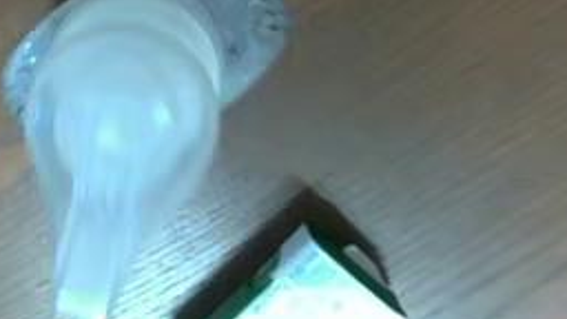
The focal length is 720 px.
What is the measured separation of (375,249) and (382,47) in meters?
0.089

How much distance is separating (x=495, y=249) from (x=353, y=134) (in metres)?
0.085

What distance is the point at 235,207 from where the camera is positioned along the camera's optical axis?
311 millimetres

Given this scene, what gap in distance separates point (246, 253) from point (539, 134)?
0.434ft

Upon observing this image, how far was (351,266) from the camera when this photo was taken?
11.86 inches

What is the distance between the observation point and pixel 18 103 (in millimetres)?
189

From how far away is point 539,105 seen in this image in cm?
31.4

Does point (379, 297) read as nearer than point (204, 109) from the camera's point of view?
No

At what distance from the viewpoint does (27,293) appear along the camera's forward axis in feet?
1.026

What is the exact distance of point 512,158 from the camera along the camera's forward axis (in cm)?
32.1

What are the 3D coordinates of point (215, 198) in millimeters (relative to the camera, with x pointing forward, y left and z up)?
(309, 30, -17)

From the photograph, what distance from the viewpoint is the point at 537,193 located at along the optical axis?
1.074ft

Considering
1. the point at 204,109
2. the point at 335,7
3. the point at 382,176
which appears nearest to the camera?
the point at 204,109

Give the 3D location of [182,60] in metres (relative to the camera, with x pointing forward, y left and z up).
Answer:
(0.166, 0.024, 0.023)

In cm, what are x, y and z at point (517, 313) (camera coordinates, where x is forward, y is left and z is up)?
(34.7, -10.4, -6.9)

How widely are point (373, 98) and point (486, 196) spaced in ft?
0.221

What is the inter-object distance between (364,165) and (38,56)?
16.8 centimetres

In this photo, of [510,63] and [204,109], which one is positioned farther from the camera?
[510,63]

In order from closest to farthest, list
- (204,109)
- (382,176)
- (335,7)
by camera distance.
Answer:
(204,109) < (335,7) < (382,176)

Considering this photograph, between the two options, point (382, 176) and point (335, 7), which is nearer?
point (335, 7)

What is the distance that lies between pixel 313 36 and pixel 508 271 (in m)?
0.140

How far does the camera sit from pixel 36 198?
0.979 feet

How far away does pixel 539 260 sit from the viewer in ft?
1.110
